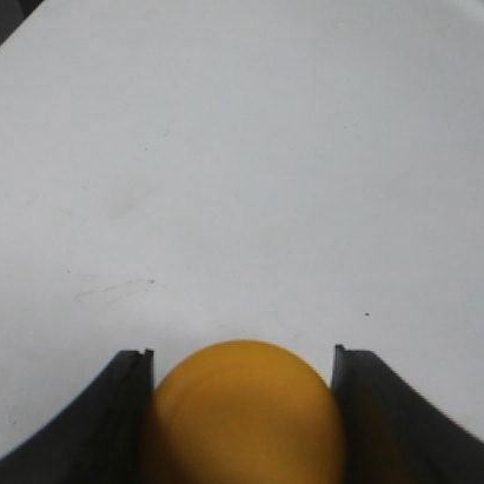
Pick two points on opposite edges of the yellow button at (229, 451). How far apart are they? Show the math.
Actual size ≈ 3.7 cm
Opposite edges: (141, 451), (344, 451)
Size in pixels = 344 − 141 = 203 px
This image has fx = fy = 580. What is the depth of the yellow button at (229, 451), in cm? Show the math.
Depth = focal length × actual size / size in pixels = 580 × 3.7 / 203 = 10.6 cm
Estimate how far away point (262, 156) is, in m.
0.202
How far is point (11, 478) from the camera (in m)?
0.073
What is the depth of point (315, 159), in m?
0.205
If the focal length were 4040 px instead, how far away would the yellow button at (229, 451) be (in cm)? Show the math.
Depth = focal length × actual size / size in pixels = 4040 × 3.7 / 203 = 73.6 cm
